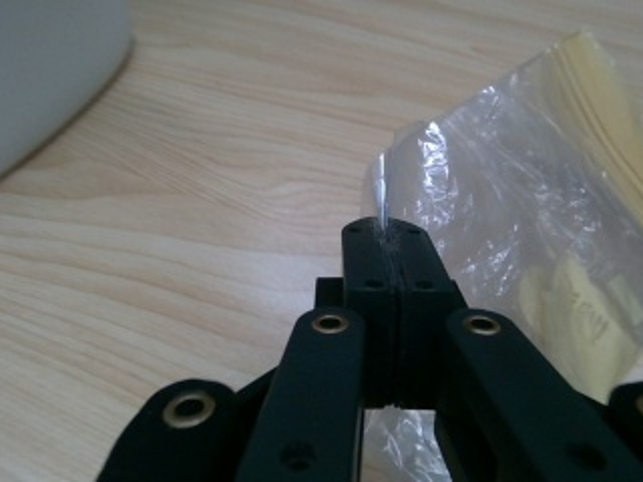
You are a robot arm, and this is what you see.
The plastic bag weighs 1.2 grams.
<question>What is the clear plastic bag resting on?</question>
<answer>The bag is on a light wood-grain surface.</answer>
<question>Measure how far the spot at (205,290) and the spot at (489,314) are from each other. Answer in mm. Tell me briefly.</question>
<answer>About 119 mm, straight-line.</answer>
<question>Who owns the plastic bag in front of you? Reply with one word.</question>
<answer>Unknown</answer>
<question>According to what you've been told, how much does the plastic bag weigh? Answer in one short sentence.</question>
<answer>The plastic bag weighs 1.2 grams.</answer>
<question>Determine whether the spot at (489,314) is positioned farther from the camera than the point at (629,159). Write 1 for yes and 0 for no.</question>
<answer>0</answer>
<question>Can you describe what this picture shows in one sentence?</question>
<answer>My black gripper is pinching the edge of a clear plastic bag on a light wood-grain surface, with part of a pale, rounded object in the top left corner.</answer>
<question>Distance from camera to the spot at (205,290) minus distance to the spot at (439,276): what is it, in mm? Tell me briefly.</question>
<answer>by 83 mm</answer>
